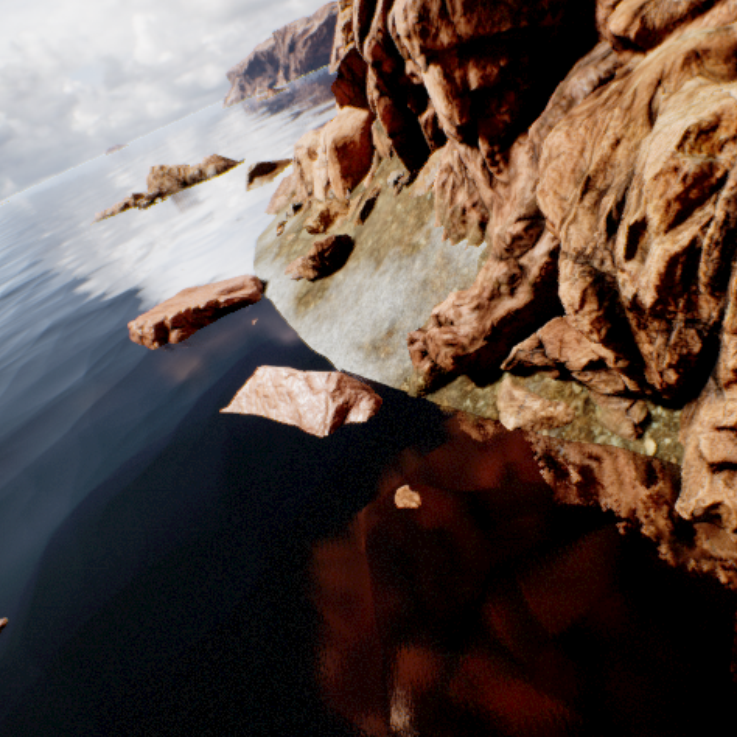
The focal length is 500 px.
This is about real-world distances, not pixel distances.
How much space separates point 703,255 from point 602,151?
1718 millimetres

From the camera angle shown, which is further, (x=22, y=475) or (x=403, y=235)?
(x=22, y=475)

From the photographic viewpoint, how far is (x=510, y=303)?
7619 mm

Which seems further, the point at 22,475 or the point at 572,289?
the point at 22,475

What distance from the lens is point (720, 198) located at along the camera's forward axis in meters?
4.10

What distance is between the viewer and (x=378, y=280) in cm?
1163

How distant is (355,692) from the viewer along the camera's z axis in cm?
554

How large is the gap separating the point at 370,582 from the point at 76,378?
1484cm

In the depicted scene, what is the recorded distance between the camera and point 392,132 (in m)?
11.9

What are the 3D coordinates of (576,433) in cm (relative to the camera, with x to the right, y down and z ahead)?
(299, 92, 689)

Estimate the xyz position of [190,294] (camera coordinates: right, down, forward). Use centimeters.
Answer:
(-647, -274, 1904)

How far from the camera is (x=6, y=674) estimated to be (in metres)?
8.07

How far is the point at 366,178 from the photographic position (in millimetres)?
15596

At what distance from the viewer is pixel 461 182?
987 centimetres

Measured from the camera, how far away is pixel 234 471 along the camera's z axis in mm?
9723

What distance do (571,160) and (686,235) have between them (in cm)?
178

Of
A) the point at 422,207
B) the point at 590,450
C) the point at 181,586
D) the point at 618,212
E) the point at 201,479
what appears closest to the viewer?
the point at 618,212

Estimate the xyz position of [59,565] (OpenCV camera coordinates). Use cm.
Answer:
(-558, 359, 967)

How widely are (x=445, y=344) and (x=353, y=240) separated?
6960 millimetres

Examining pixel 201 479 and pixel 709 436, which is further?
pixel 201 479

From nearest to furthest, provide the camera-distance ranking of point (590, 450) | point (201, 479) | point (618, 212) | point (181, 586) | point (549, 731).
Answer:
point (549, 731), point (618, 212), point (590, 450), point (181, 586), point (201, 479)

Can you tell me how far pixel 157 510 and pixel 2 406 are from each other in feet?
39.6

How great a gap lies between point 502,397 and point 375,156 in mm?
10245
